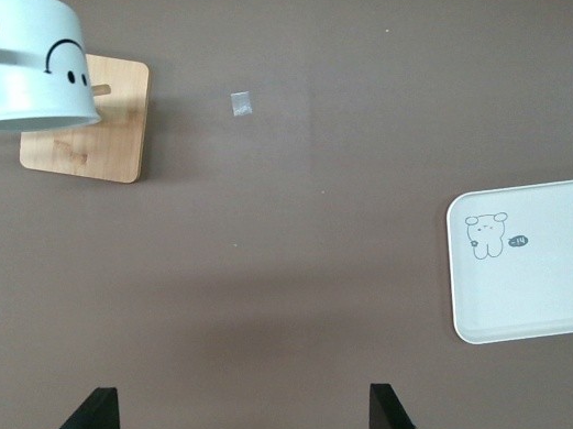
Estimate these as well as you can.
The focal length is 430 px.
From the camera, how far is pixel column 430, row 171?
~59.4 cm.
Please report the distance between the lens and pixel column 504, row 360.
~61.5 cm.
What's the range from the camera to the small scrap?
~57.8 cm.
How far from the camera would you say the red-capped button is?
Can't see any red-capped button.
